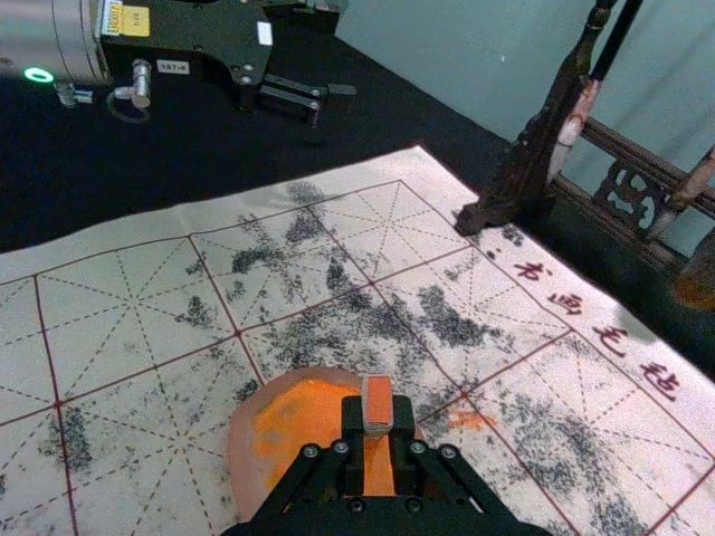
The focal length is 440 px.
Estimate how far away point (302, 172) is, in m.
0.40
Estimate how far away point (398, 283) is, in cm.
31.5
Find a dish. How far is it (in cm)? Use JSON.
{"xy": [266, 438], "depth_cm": 21.3}
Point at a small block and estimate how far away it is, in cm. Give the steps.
Location: (377, 403)
Opposite edges: (377, 375), (377, 431)
Apparent size = 431 − 375 = 56 px
Physical size ≈ 1.9 cm
Distance from the camera = focal length × physical size / apparent size = 440 × 1.9 / 56 = 14.9 cm
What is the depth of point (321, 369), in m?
0.24
